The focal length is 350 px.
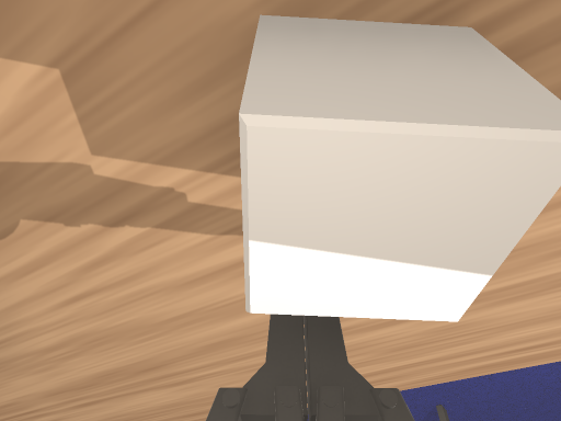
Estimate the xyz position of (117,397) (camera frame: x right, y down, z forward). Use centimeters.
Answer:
(-13.1, 15.1, 28.6)

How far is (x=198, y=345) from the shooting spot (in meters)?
0.22

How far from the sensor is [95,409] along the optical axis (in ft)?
1.00

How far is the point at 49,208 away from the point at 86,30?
78 mm

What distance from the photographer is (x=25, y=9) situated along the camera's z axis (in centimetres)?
9.3

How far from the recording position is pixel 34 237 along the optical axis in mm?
155

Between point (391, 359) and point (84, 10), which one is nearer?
point (84, 10)

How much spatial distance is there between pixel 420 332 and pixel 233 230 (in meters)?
0.13

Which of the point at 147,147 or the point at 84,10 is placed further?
the point at 147,147

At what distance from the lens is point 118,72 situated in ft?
0.34

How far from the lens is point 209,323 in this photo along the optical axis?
0.20m

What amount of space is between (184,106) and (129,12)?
0.093ft

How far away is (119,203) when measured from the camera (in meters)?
0.14

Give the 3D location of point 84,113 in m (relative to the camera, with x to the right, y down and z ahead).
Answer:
(-0.063, -0.031, 0.114)

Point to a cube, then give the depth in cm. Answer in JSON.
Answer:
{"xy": [387, 167], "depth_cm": 5.8}

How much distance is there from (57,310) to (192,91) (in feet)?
0.53

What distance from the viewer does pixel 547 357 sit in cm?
22.5

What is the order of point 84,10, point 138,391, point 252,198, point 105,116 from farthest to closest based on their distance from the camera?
point 138,391 → point 105,116 → point 84,10 → point 252,198
